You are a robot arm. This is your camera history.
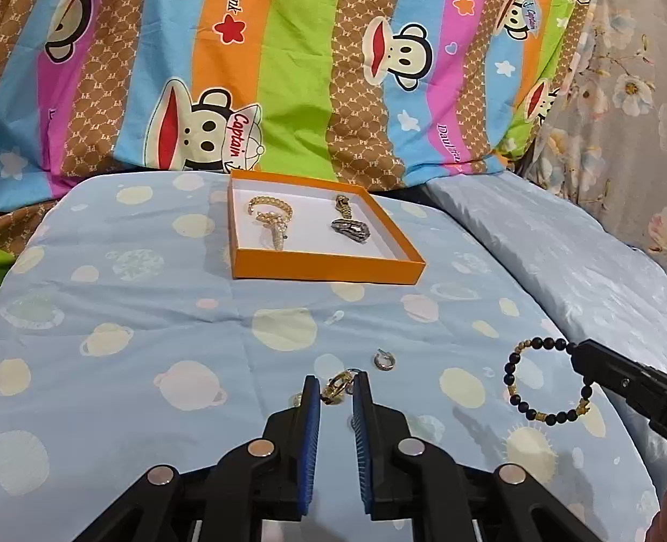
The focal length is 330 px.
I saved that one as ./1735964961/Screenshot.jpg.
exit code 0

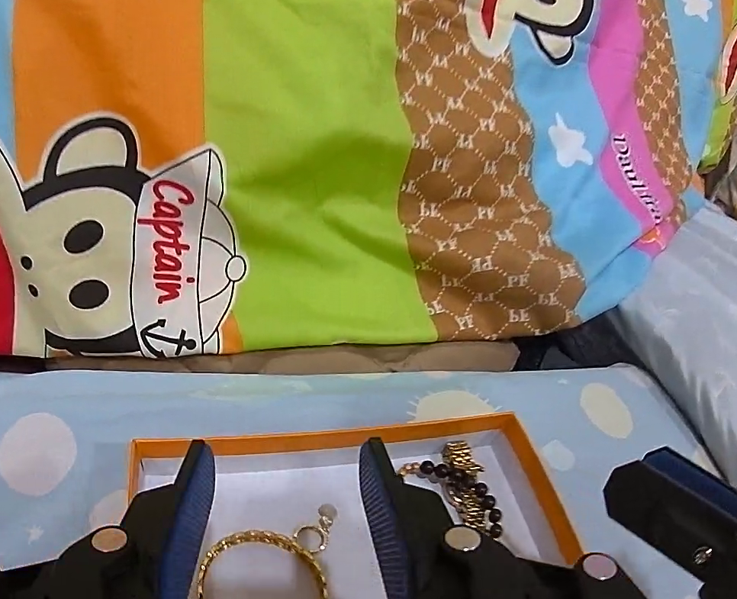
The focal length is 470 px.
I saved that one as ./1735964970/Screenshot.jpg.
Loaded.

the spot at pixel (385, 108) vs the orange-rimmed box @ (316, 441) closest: the orange-rimmed box @ (316, 441)
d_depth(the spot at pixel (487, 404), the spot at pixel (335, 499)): 7.5 centimetres
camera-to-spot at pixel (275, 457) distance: 21.9 centimetres
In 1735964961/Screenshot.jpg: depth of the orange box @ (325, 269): 32.9 centimetres
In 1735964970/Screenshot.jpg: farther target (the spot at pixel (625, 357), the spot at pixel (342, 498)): the spot at pixel (625, 357)
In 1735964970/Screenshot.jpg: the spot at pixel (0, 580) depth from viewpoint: 5.1 centimetres
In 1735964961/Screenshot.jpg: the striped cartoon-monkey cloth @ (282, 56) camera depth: 55.1 centimetres
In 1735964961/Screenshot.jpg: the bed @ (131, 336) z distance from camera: 21.8 centimetres
